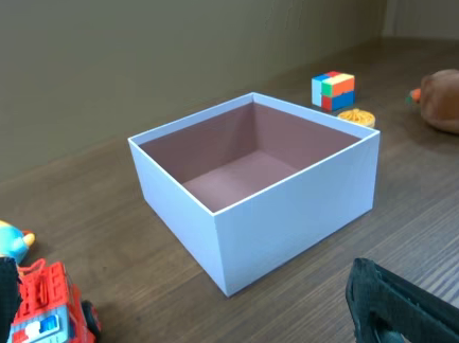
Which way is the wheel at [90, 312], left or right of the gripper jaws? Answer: left
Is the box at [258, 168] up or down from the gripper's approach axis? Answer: down
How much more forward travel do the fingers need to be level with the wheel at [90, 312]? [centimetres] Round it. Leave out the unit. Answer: 12
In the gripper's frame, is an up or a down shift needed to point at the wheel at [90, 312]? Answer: down
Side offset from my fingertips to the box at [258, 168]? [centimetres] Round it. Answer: 10 right
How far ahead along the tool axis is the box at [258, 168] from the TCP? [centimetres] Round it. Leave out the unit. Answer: 34
